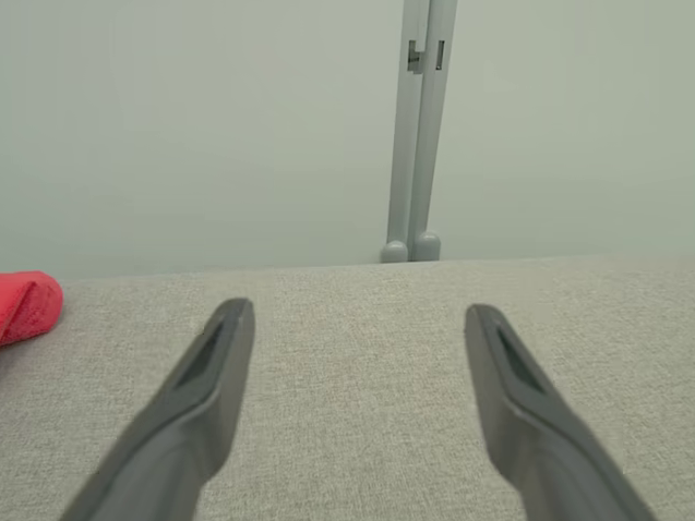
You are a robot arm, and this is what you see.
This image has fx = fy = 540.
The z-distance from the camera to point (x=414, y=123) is 67.6 centimetres.
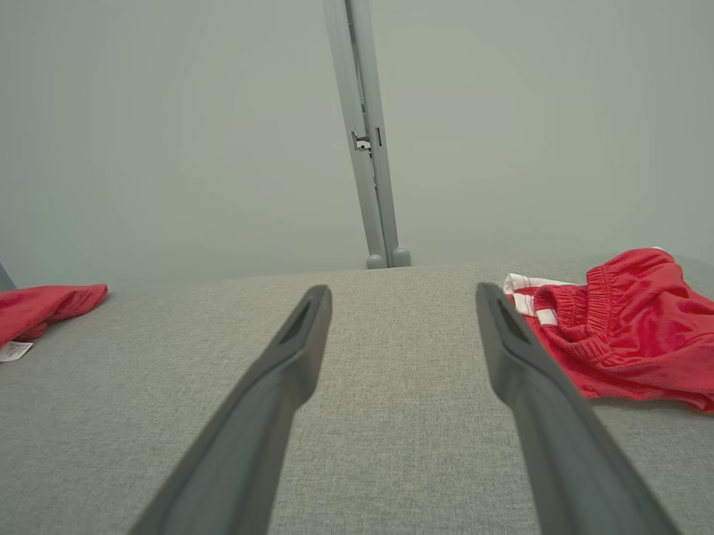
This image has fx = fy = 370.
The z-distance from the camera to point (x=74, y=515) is 23.8 centimetres.
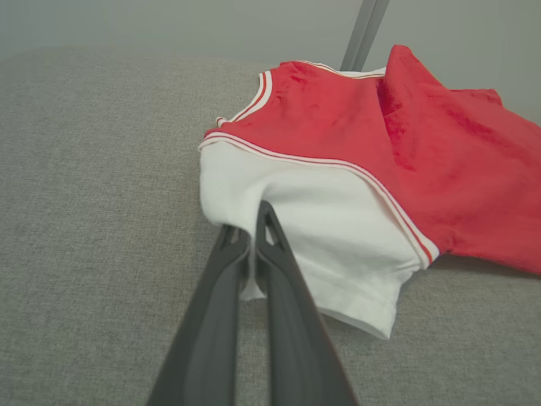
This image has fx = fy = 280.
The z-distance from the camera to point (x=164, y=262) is 15.6 centimetres.
